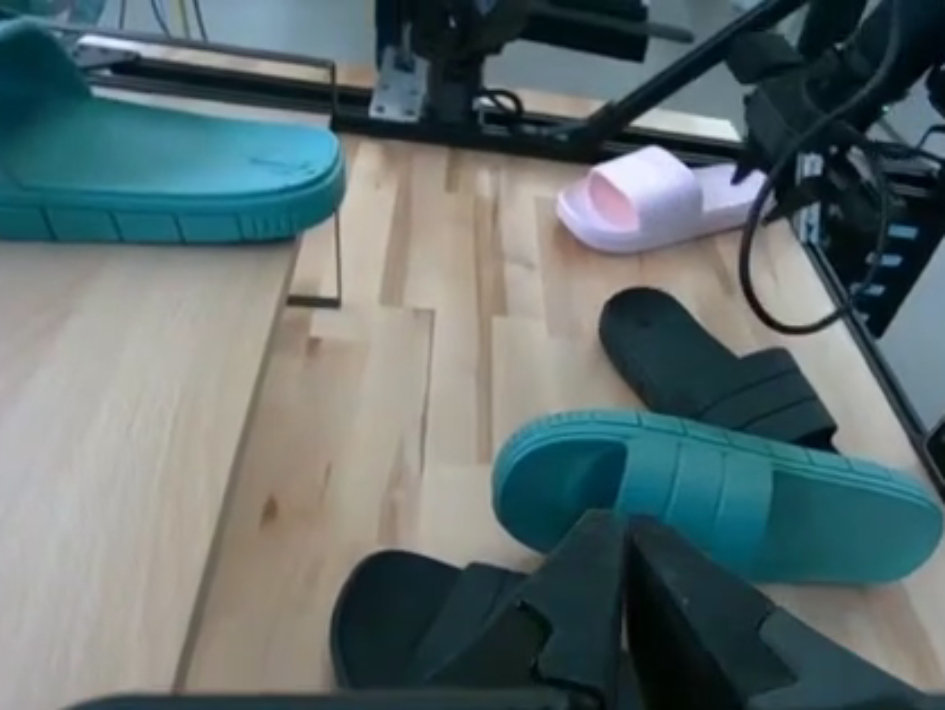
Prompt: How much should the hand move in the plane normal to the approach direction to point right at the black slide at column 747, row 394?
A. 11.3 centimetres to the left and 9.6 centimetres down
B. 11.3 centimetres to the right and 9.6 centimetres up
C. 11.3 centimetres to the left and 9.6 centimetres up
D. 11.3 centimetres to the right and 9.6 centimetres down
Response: D

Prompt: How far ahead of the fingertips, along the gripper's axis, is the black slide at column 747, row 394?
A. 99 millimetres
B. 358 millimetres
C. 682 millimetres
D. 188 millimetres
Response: B

